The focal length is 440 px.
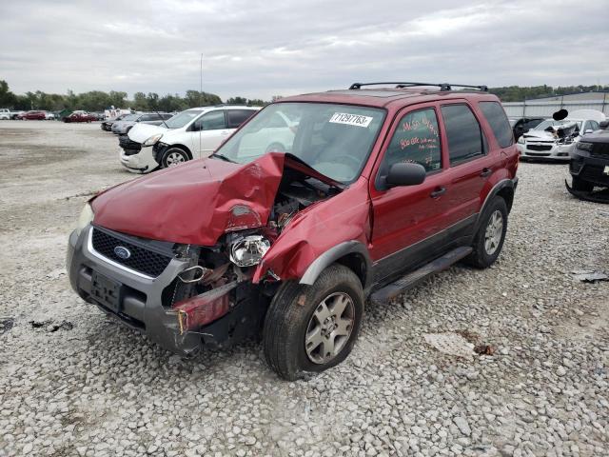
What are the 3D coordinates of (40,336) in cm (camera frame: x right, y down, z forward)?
(-212, 87, 352)

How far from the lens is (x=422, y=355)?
338 cm

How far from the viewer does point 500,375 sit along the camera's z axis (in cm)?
317

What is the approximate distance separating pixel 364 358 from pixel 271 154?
1.66m

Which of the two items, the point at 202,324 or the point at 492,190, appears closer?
the point at 202,324

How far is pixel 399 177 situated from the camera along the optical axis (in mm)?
3072

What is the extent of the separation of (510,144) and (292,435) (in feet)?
13.6

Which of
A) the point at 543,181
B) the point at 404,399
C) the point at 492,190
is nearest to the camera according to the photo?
the point at 404,399

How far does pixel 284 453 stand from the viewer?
7.97 ft

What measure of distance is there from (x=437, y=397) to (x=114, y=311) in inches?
85.5

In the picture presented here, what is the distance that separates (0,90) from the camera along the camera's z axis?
75.6m

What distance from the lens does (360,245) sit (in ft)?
9.99

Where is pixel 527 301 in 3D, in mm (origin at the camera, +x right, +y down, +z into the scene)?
(2205, 719, 4332)

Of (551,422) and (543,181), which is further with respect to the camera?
(543,181)

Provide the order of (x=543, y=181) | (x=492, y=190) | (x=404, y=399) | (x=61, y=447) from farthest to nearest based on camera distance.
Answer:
(x=543, y=181) > (x=492, y=190) > (x=404, y=399) > (x=61, y=447)

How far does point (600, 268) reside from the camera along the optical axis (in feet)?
16.9

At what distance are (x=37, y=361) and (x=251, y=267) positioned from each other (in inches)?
72.2

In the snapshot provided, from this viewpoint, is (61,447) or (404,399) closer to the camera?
(61,447)

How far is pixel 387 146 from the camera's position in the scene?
3.34 metres

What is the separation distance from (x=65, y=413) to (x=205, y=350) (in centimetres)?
98

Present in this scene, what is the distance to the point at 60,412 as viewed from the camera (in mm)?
2697

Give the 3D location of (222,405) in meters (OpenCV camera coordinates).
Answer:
(-0.52, 1.12, 2.78)

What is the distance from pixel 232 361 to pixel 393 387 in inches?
45.7
